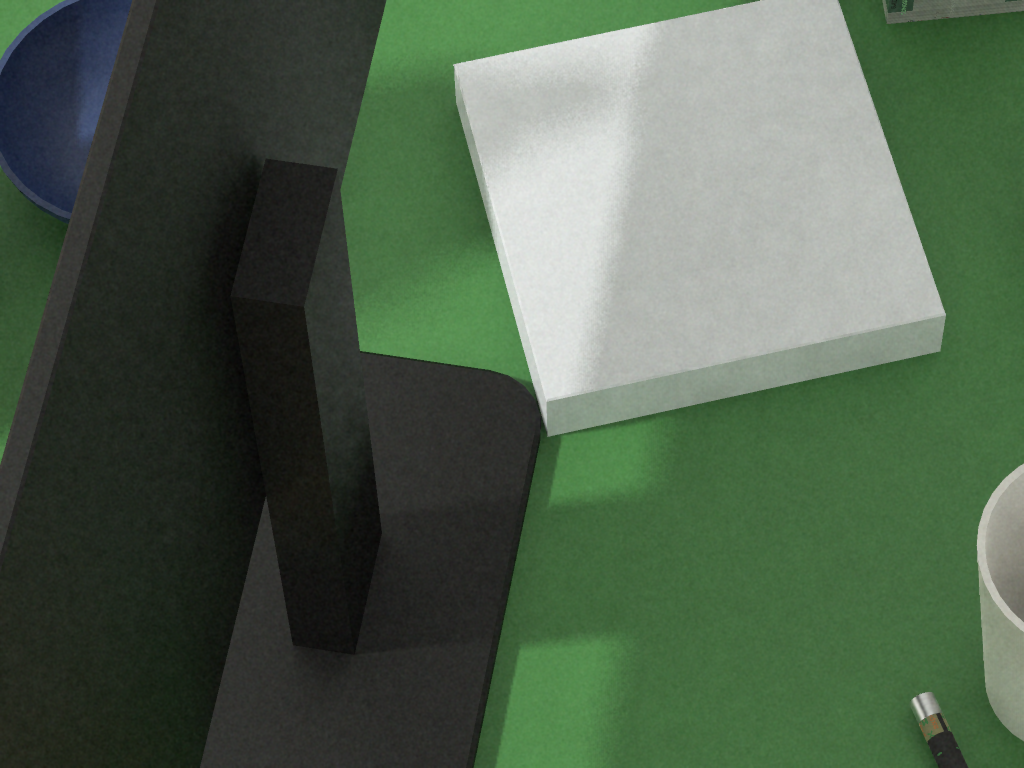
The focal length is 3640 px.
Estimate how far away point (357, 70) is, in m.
1.403
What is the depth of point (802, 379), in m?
1.504
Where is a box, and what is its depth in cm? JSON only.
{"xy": [695, 211], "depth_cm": 151.2}
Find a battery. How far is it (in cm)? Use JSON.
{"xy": [937, 731], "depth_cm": 141.6}
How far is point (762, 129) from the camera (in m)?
1.531
